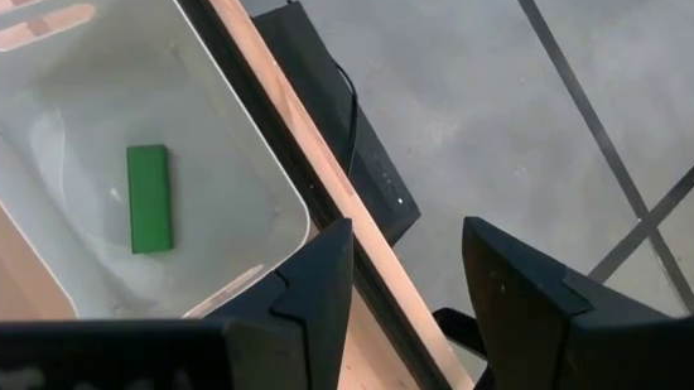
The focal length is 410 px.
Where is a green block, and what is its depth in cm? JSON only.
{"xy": [148, 168], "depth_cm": 28.9}
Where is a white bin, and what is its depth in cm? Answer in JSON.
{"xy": [111, 85], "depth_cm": 29.7}
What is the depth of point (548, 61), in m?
1.574
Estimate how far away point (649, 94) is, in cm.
176.1
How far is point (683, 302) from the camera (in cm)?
169.3
